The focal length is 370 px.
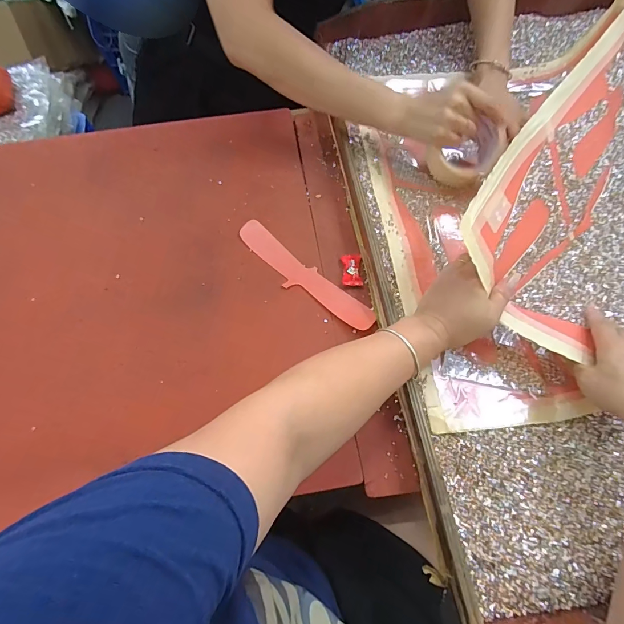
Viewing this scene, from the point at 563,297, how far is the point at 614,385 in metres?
0.133

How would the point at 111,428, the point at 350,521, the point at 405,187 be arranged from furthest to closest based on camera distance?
the point at 405,187 > the point at 350,521 > the point at 111,428

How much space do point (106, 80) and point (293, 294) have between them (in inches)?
70.07

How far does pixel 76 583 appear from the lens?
0.125 metres

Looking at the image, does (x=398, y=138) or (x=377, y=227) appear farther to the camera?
(x=398, y=138)

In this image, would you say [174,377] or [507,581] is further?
[174,377]

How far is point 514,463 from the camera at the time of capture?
385 millimetres

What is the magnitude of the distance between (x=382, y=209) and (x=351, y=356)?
0.278 meters

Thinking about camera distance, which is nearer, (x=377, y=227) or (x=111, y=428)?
(x=111, y=428)

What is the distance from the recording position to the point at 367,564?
464mm

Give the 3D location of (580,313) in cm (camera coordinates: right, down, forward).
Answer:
(30.1, 0.2, 41.7)

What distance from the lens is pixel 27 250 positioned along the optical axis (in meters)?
0.537

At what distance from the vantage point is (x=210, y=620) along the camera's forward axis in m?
0.179

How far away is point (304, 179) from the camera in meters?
0.573

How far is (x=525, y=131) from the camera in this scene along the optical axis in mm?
400

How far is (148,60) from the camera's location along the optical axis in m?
0.695

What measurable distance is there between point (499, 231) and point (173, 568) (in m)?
0.389

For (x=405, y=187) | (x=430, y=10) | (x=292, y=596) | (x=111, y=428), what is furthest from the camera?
(x=430, y=10)

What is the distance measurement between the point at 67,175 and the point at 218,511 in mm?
578

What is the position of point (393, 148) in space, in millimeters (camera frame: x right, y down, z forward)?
(127, -255, 577)

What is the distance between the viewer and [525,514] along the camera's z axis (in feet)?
1.198

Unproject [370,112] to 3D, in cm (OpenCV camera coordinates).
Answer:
(8.3, -28.4, 52.7)

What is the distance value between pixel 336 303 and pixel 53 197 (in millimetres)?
465
